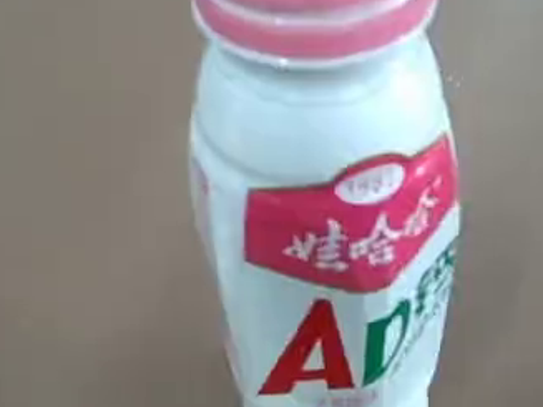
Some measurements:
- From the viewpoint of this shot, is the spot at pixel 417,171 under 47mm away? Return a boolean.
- False
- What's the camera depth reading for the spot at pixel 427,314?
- 151mm
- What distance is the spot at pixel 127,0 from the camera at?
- 450mm
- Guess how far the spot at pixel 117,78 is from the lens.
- 395mm
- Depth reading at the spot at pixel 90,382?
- 267mm
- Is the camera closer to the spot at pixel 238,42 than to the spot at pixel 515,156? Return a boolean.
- True
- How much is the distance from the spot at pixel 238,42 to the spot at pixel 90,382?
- 202mm
